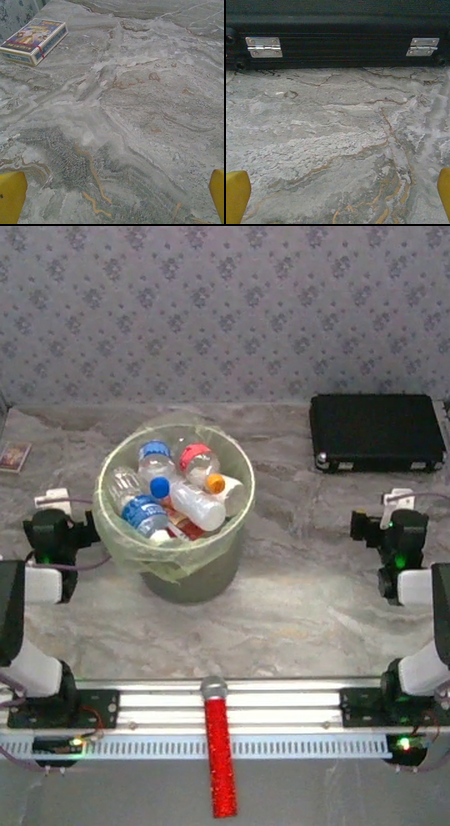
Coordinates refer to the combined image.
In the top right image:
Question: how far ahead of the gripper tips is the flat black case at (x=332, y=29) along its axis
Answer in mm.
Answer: 132

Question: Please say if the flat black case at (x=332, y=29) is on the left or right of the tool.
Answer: left

